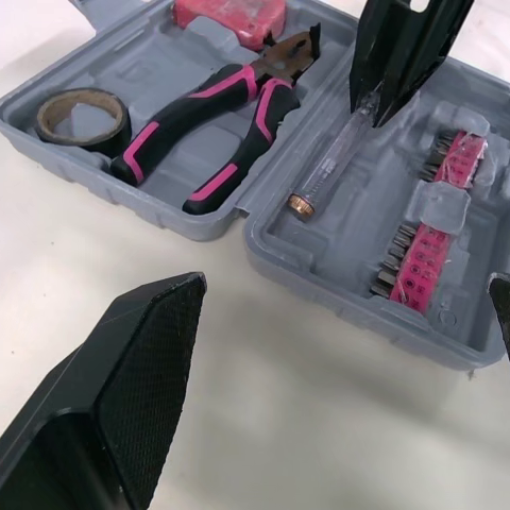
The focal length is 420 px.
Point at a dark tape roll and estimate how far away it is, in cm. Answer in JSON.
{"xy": [57, 106], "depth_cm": 20.5}
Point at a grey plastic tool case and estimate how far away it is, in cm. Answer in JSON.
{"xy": [142, 58], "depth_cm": 23.9}
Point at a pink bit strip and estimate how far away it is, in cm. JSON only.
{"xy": [199, 196], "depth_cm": 18.3}
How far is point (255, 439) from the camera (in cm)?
15.2
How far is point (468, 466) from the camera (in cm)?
15.9
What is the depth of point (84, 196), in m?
0.190
